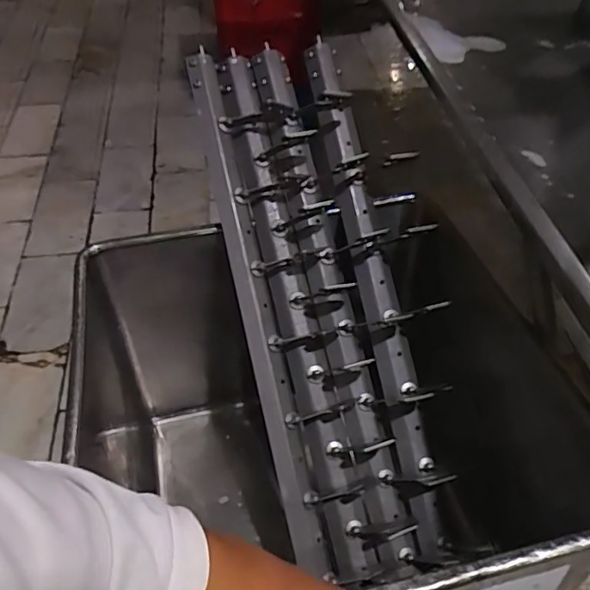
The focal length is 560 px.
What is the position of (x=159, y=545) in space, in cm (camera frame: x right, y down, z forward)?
(-6.9, 12.7, 28.5)

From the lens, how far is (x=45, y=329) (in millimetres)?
1519

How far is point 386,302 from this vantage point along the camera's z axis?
3.144 ft

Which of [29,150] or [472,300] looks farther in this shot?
[29,150]

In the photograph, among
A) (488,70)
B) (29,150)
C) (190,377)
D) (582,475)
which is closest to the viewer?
(582,475)

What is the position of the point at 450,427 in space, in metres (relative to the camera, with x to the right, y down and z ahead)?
(0.260, 0.221, 0.943)

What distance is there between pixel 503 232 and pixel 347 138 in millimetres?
1152

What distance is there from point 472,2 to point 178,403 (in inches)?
45.85

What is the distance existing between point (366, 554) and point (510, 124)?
723mm

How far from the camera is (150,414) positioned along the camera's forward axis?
1.214 meters

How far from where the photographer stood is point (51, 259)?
170.4 cm

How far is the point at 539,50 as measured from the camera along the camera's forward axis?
1085 mm

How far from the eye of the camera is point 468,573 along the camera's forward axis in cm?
55.7

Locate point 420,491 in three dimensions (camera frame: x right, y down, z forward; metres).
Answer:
(0.207, 0.325, 0.930)

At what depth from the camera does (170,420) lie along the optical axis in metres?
1.235

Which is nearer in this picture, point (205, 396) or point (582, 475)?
point (582, 475)

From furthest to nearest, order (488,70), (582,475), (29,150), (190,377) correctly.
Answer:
(29,150)
(190,377)
(488,70)
(582,475)

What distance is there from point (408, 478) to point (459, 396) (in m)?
0.162

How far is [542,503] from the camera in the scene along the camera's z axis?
2.881ft

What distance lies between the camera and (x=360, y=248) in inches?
37.80

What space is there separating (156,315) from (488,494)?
2.186ft

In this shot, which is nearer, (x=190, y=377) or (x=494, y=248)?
(x=190, y=377)

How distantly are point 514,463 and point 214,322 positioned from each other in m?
0.597
